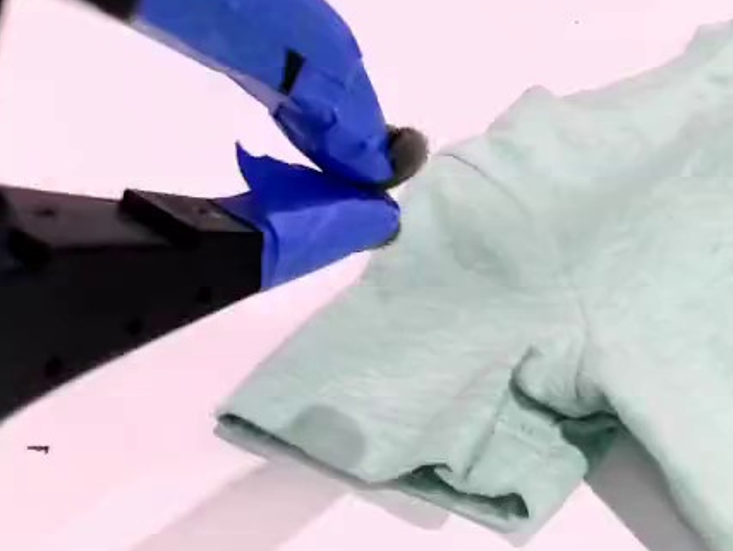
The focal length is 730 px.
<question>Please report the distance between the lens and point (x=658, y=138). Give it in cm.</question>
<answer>about 22.2 centimeters</answer>
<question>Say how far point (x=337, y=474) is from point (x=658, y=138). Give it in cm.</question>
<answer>about 14.8 centimeters</answer>
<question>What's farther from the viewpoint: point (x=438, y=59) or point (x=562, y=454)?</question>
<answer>point (x=438, y=59)</answer>
